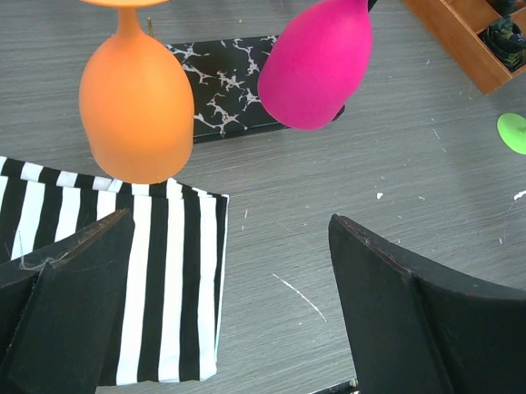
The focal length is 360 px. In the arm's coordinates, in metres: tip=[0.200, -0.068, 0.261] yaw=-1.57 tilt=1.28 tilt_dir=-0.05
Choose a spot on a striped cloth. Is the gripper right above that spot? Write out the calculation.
Striped cloth: pixel (10, 207)
Going straight down, the gripper lands at: (188, 280)
Gap right in the image ≈ -0.187 m
Gap up in the image ≈ 0.066 m
Image right, in the arm's axes = (cos(yaw), sin(yaw)) = (cos(-1.57), sin(-1.57)) = (0.001, -1.000)
Image up, in the arm's axes = (-sin(yaw), cos(yaw)) = (1.000, 0.001)
Move = gap right × image right + gap up × image up = -0.187 × (0.001, -1.000) + 0.066 × (1.000, 0.001) = (0.066, 0.187) m
Goal = tip + move = (0.200, -0.068) + (0.066, 0.187) = (0.266, 0.119) m
Distance to move = √(0.066² + 0.187²) = 0.198 m
Lined up (within 0.02 m)? 0.198 ≥ 0.02, so no
